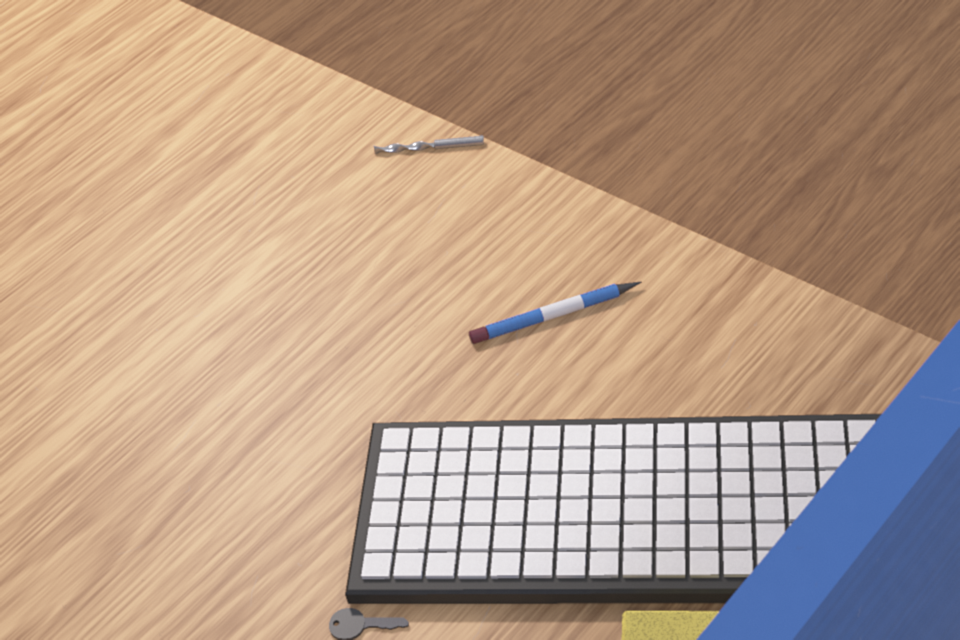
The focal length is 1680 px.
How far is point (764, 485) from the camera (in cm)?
98.5
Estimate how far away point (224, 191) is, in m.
1.255
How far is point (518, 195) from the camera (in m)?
1.212
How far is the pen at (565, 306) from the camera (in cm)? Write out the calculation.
Physical size ≈ 12.2 cm
Edges: (470, 338), (641, 281)
Apparent size = √((641 − 470)² + (338 − 281)²) = 180 px
Depth = focal length × physical size ÷ apparent size = 1680 × 12.2 ÷ 180 = 113.9 cm
